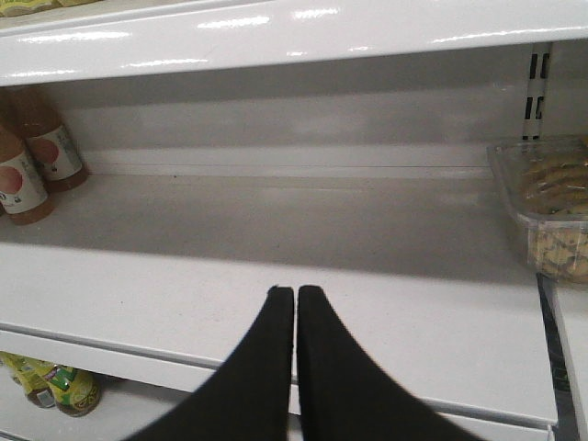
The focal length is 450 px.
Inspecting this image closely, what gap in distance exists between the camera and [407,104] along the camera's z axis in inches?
22.28

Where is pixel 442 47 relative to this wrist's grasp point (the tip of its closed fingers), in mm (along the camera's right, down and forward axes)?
(66, -102, 81)

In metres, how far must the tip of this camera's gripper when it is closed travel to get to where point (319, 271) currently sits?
0.380

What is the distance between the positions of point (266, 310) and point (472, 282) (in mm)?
394

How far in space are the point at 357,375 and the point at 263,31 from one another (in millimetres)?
186

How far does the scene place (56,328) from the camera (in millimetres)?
495

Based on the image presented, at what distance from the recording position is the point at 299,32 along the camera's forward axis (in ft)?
0.704

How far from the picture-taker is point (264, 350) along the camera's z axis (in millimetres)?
83

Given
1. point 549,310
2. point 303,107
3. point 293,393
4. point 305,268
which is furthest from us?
point 303,107

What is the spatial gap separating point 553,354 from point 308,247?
0.268 meters

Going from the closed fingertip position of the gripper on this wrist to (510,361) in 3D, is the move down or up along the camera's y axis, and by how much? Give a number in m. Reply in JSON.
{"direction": "down", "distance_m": 0.093}

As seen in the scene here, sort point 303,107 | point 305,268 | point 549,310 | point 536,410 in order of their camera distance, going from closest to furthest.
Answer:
point 536,410
point 549,310
point 305,268
point 303,107

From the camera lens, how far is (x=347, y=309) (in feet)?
1.446

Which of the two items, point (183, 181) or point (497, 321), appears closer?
point (497, 321)

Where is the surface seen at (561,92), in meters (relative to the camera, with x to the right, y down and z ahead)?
(0.296, -0.129, 0.503)

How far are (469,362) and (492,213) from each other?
0.718ft

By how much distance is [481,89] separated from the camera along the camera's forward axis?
1.732ft

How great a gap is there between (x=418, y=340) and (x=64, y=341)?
36.7cm

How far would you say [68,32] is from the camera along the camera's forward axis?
256 millimetres

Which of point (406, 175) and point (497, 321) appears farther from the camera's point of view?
point (406, 175)

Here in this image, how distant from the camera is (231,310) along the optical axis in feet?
1.528

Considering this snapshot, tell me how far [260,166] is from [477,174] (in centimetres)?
31.1

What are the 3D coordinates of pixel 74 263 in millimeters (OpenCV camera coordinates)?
(-288, 72, 591)

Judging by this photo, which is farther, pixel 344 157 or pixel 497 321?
pixel 344 157

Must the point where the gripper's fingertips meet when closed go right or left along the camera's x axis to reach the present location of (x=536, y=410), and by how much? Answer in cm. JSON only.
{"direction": "right", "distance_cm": 17.3}

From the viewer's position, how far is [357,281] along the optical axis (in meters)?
0.473

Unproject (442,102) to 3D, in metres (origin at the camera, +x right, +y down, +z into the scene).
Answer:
(0.180, -0.129, 0.552)
